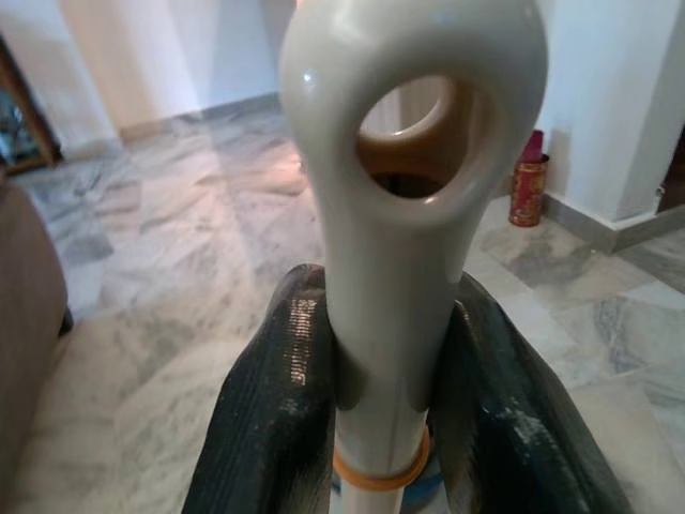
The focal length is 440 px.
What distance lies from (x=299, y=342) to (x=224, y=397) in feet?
0.043

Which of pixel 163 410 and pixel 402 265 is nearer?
pixel 402 265

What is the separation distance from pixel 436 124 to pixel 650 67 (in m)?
1.230

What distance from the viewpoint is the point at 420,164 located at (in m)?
0.064

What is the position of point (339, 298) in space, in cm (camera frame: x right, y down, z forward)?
(-0.1, 0.6, 6.5)

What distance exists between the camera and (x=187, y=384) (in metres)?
1.054

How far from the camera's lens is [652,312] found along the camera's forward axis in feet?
3.481

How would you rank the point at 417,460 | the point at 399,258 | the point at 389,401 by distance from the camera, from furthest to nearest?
the point at 417,460 → the point at 389,401 → the point at 399,258

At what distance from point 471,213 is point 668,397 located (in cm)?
108.3

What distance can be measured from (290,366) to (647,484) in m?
0.998

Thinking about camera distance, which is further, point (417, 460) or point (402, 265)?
point (417, 460)

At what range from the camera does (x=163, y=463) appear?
2.956ft

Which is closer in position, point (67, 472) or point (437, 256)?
point (437, 256)

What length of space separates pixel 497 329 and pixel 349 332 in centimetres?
2.3

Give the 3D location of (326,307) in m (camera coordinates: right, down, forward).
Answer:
(-0.004, 0.008, 0.071)

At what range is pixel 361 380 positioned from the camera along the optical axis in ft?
0.243

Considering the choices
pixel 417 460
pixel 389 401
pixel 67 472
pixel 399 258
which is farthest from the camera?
pixel 67 472

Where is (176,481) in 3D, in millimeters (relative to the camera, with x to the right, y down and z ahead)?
(-348, 452, 869)

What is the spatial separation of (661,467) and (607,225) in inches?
25.85

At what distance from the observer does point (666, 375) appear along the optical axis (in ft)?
3.031

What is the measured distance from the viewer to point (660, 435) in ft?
2.759

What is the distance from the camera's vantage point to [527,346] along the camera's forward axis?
0.067 m

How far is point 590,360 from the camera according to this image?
97.1 cm
